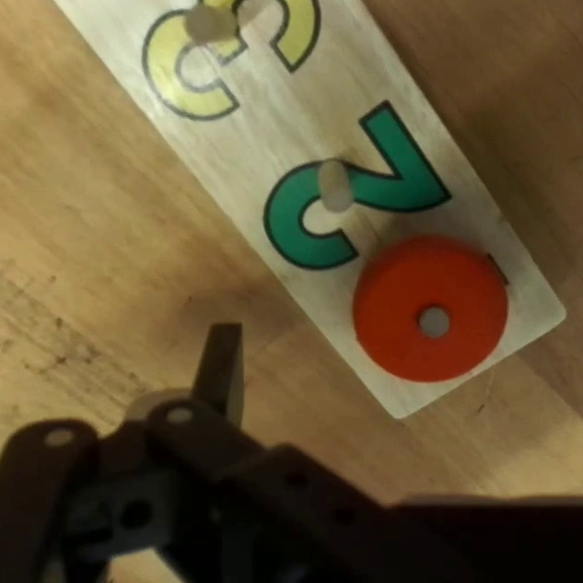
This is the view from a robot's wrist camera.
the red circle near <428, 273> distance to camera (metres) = 0.16
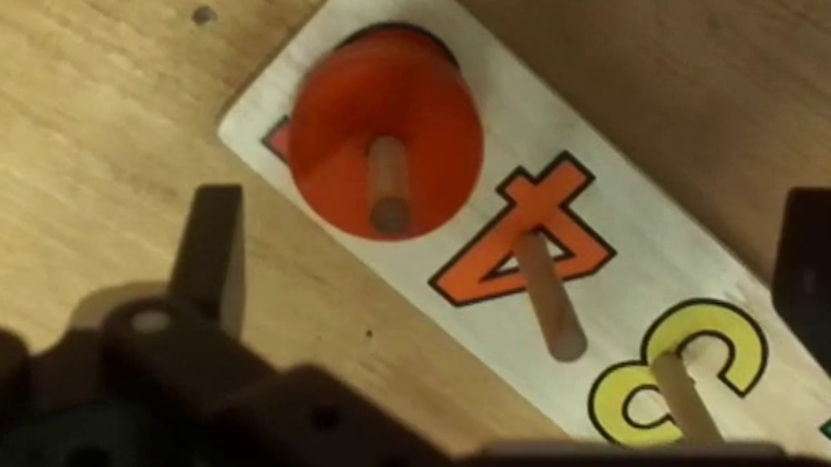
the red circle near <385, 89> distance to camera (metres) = 0.19
